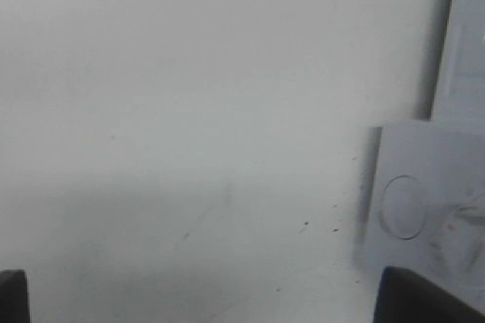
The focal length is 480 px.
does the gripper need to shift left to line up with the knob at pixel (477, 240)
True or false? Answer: false
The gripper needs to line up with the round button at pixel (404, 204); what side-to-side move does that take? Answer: 4.7 inches to the right
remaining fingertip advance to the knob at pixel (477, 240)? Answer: 3.4 inches
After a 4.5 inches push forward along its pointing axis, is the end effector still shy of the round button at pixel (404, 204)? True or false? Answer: true
